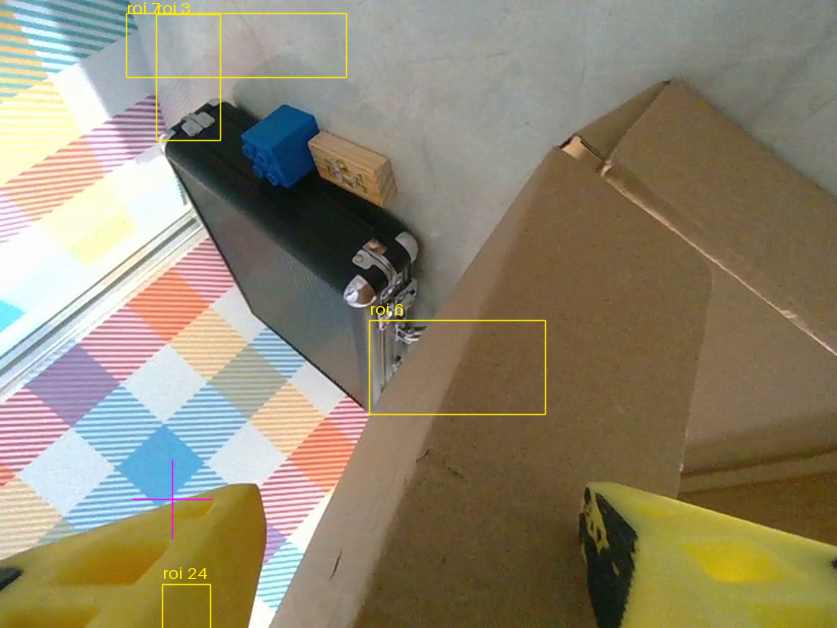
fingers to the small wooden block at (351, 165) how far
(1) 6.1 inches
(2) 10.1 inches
(2)
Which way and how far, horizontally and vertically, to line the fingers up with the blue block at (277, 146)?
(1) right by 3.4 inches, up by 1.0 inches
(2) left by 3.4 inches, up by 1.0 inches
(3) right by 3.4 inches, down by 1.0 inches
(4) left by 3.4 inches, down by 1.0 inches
(2)
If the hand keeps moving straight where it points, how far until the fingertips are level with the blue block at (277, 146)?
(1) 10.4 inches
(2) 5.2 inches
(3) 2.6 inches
(1)
